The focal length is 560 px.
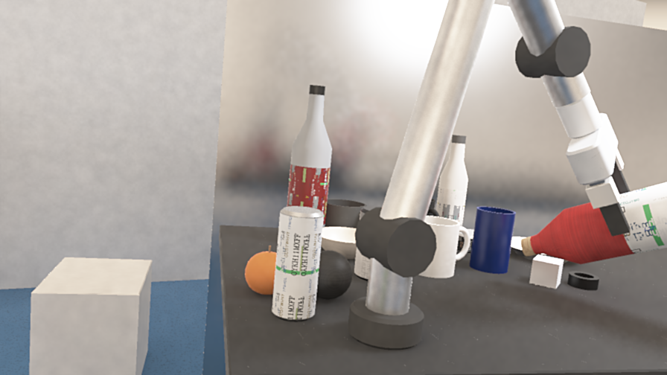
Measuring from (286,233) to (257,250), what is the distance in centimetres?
34.4

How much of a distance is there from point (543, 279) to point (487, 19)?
49.3 centimetres

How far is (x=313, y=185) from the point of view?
1.031 meters

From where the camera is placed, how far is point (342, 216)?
1072mm

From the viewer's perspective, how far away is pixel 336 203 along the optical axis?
3.777ft

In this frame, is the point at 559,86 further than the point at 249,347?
Yes

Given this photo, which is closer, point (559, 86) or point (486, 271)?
point (559, 86)

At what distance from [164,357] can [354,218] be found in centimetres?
187.1

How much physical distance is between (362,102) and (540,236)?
772mm

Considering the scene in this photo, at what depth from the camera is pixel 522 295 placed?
866 mm

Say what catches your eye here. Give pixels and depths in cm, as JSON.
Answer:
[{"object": "can", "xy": [297, 263], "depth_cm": 65.6}, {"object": "mug", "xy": [492, 239], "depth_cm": 97.3}, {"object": "bottle", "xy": [453, 183], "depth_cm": 118.6}]

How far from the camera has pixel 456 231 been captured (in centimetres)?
92.4

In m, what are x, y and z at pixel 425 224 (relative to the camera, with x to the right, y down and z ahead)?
(0.101, 0.041, 0.611)

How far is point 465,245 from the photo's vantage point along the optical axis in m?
0.979

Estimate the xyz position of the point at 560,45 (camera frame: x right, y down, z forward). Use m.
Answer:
(0.295, -0.185, 0.721)

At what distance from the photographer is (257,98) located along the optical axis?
147.4cm

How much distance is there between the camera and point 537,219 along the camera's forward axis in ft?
5.604
